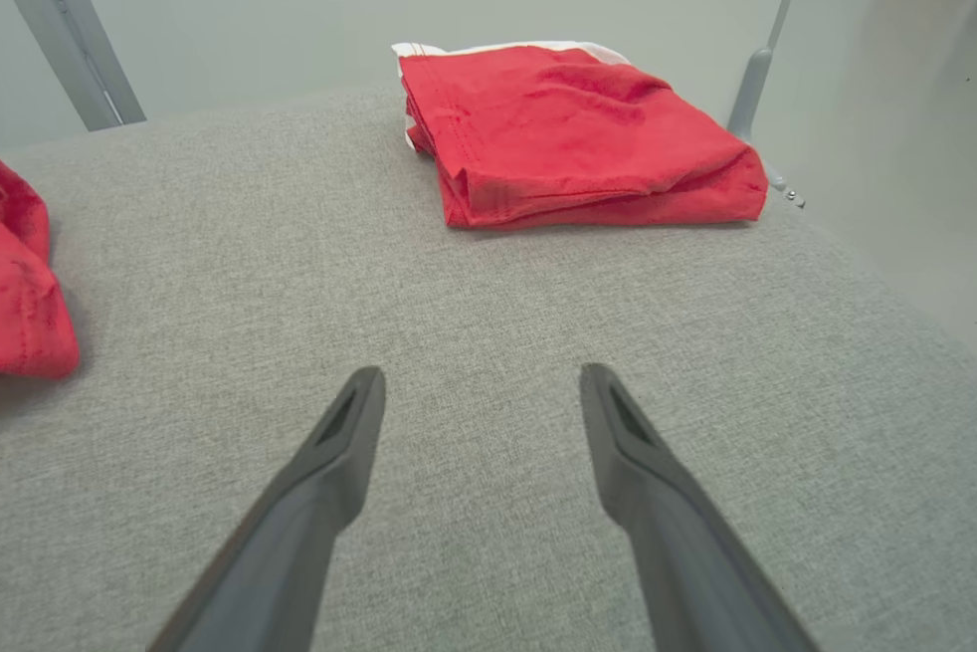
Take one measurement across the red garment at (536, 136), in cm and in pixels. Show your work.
Physical size ≈ 17.2 cm
Opposite edges: (411, 140), (726, 130)
Size in pixels = √((726 - 411)² + (140 - 130)²) = 315 px
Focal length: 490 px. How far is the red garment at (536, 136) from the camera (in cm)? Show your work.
Depth = focal length × physical size / size in pixels = 490 × 17.2 / 315 = 26.8 cm
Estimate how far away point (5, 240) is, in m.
0.193
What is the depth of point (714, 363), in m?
0.193
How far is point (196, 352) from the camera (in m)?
0.191
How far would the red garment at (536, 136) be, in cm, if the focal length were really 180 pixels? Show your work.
Depth = focal length × physical size / size in pixels = 180 × 17.2 / 315 = 9.8 cm
